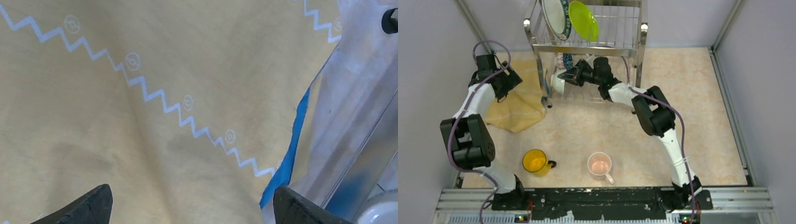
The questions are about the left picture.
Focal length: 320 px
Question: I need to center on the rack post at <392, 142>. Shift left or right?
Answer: right

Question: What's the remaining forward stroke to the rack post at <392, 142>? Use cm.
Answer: 8.3

